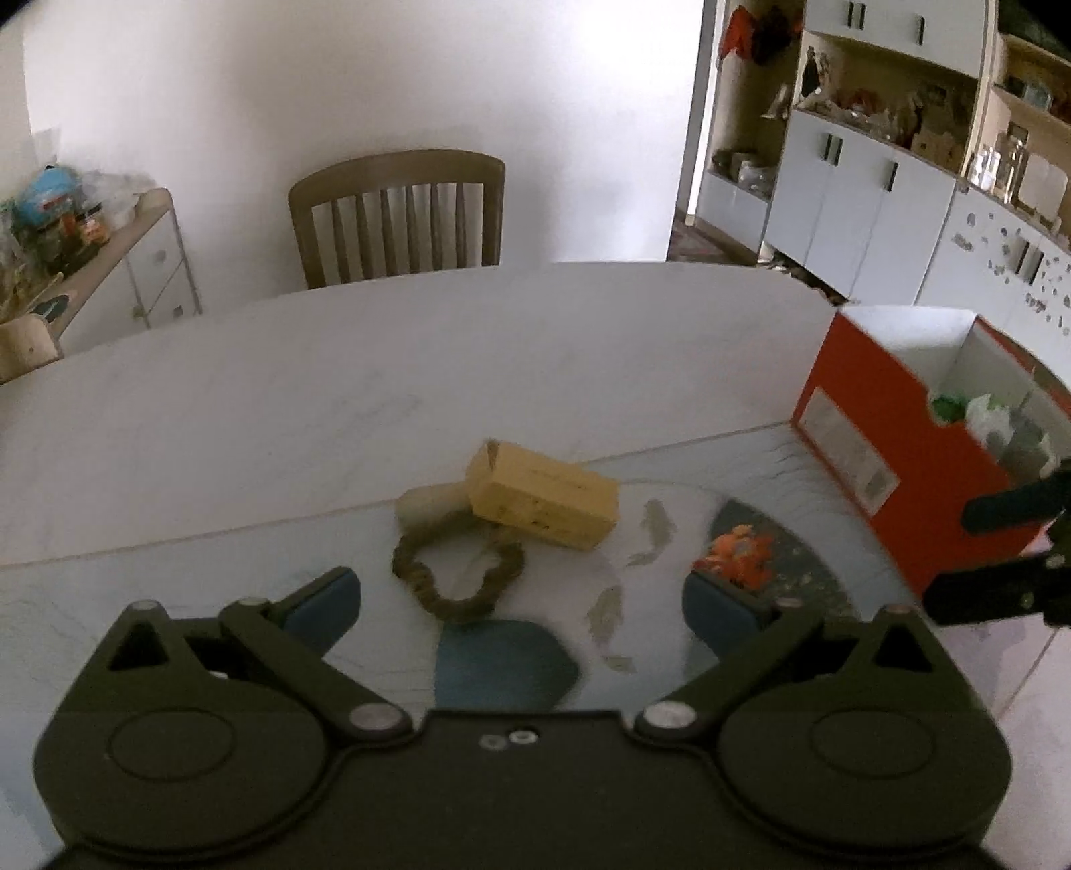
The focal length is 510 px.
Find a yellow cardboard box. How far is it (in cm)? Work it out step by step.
Pixel: (567, 506)
Edges: (529, 532), (554, 460)
Size in pixels = sqrt((554 - 529)**2 + (532 - 460)**2) = 76 px
True size ~ 3.9 cm
Distance = focal length * true size / size in pixels = 510 * 3.9 / 76 = 26.2 cm
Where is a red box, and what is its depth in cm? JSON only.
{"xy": [912, 469], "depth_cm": 24.5}
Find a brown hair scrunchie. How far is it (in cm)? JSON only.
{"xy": [407, 569], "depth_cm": 25.2}
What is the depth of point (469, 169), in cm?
86.5
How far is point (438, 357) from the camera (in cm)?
39.5
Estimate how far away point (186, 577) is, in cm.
24.4
